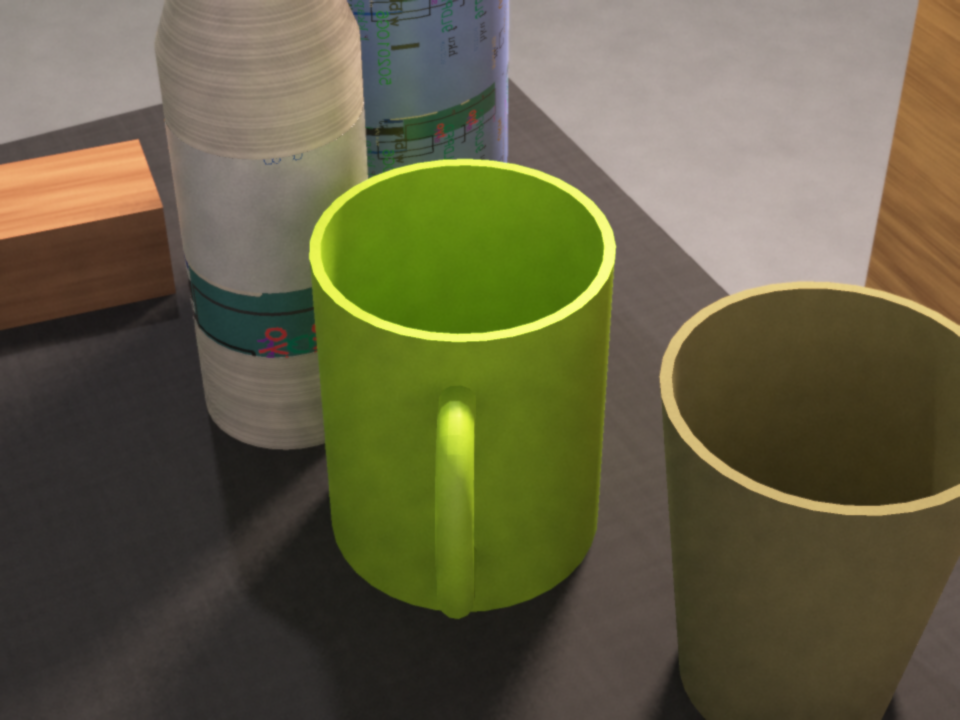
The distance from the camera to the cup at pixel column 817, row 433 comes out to 46.6 centimeters.
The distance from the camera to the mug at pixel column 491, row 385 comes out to 43.9 centimeters.
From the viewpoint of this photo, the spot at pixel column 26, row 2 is 217.3 centimeters away.
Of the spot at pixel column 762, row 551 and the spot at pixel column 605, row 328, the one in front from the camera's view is the spot at pixel column 762, row 551.
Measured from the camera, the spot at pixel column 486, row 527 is 47.3 centimeters away.
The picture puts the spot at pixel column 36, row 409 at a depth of 56.6 centimeters.
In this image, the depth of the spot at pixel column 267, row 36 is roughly 45.7 centimeters.
